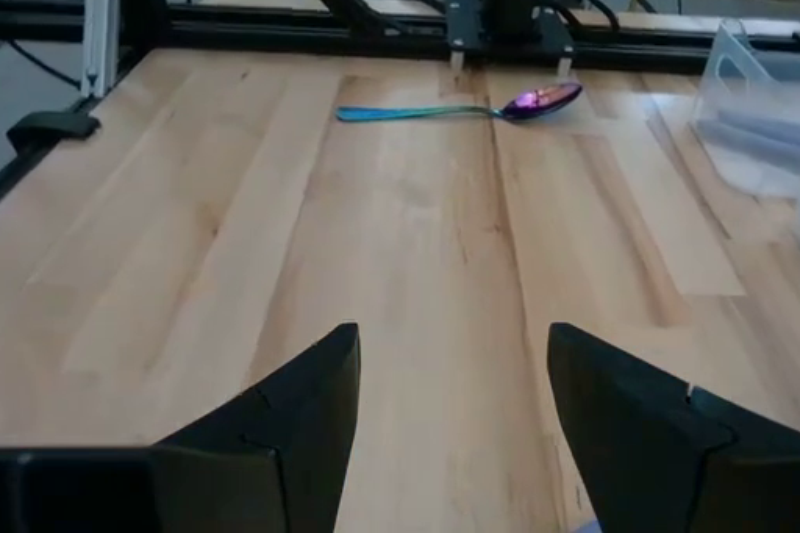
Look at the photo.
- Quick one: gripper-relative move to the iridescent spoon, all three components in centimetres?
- 10.0 centimetres to the right; 2.7 centimetres up; 34.3 centimetres forward
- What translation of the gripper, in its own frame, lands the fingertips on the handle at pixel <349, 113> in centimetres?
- 6.6 centimetres to the left; 1.7 centimetres up; 34.5 centimetres forward
